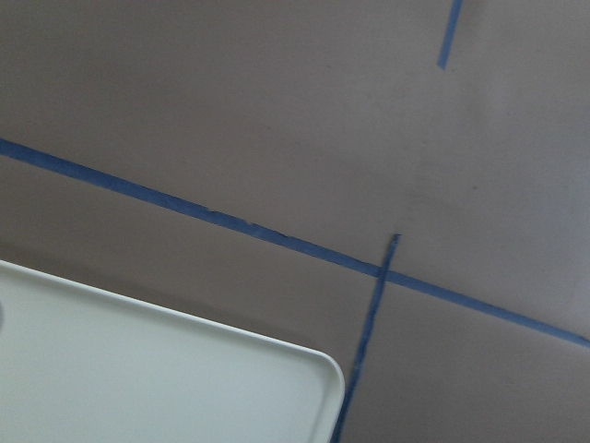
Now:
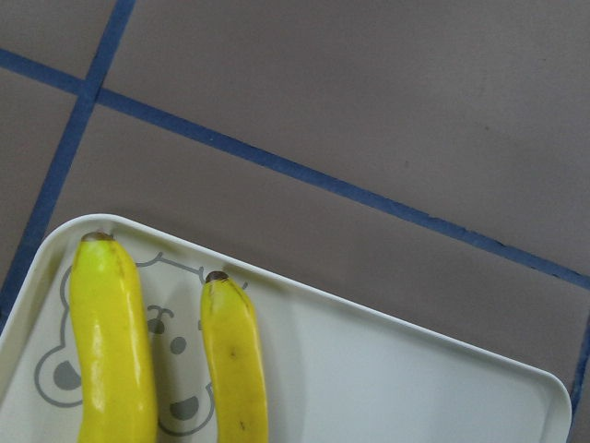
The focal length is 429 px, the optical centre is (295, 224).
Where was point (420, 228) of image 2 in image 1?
[198, 221]
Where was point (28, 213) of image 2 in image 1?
out of view
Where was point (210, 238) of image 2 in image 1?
out of view
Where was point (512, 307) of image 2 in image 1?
[293, 293]
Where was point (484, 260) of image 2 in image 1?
[265, 250]
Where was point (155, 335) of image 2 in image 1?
out of view
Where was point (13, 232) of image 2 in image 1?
out of view
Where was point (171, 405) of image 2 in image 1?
out of view
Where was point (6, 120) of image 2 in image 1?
out of view
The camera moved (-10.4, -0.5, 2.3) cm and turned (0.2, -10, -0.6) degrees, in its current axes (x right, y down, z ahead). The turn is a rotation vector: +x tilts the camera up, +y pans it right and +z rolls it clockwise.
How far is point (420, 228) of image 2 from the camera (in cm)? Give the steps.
Match in image 1: (198, 221)
Lens distortion: small
With the camera's turn undone = (198, 221) rotated by (-0.2, 10, 0.6) degrees = (274, 222)
Disparity in x = 274 - 420 = -146 px
Pixels from centre = 274 - 295 = -21 px
Depth = (focal length * move right - pixels from centre * move ahead) / disparity = (429 * (-10.4) - (-21) * 2.3) / (-146) = (-4461.6 - (-48.3)) / (-146) = -4413.3 / (-146) = 30.2 cm
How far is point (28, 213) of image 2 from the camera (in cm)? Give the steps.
Match in image 1: out of view, so can't triangulate
Depth: about 24.0 cm
